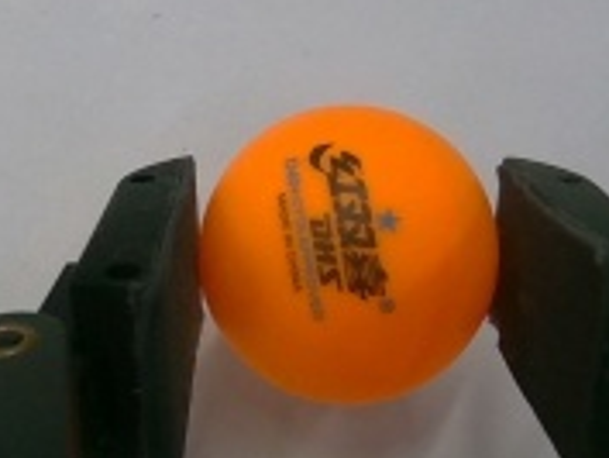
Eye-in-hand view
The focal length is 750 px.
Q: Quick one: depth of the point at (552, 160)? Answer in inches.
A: 6.1 in
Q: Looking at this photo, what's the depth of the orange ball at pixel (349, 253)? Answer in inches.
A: 3.2 in
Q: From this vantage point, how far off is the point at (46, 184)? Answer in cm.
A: 13.8 cm
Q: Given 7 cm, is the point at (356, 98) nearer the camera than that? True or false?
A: false
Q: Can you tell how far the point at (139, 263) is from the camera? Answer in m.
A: 0.082 m
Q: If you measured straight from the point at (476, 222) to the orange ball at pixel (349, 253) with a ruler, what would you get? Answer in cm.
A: 1.8 cm
